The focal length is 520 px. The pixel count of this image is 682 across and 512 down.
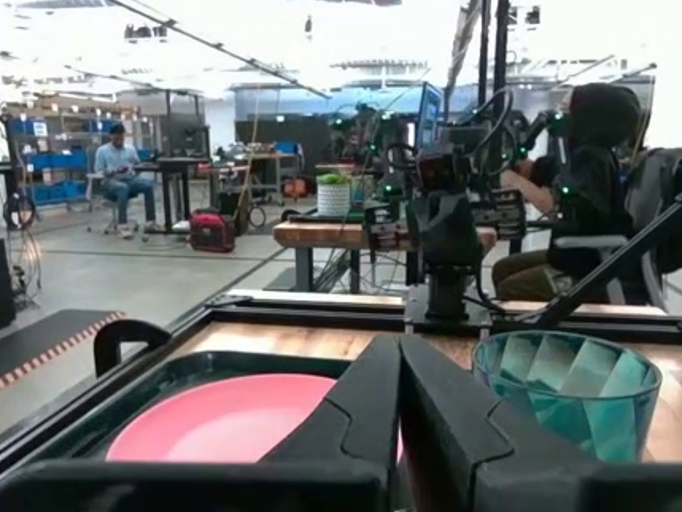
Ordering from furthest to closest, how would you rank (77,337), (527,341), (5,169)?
(5,169) → (77,337) → (527,341)

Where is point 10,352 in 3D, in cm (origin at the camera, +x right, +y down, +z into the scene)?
(-193.1, 56.3, 302.0)

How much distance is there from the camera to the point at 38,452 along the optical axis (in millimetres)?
432

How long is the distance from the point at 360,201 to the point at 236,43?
424.1cm

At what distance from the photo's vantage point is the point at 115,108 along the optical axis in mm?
5859

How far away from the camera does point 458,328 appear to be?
0.742 m

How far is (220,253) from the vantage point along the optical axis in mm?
5433

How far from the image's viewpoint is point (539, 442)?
6.1 cm

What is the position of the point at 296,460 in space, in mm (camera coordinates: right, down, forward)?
(-5, 23, 57)

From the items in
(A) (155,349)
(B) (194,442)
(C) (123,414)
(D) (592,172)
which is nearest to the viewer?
(B) (194,442)

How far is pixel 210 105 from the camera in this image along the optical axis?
6043mm

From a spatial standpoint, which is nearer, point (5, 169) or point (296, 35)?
point (5, 169)

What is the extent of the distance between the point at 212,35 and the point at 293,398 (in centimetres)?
595.3

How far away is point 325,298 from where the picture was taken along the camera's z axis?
92.5 centimetres

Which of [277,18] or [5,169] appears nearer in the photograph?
[5,169]

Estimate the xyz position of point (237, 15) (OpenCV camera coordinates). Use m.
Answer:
(-1.123, -2.621, 5.679)

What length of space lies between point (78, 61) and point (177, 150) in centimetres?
136.0

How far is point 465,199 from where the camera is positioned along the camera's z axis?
0.576m

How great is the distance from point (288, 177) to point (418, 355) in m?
6.149

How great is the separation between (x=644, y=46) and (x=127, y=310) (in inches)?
208.23

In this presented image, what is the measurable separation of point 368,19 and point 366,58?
15.22 inches

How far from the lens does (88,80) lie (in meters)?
5.854

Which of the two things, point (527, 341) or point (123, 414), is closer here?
point (527, 341)
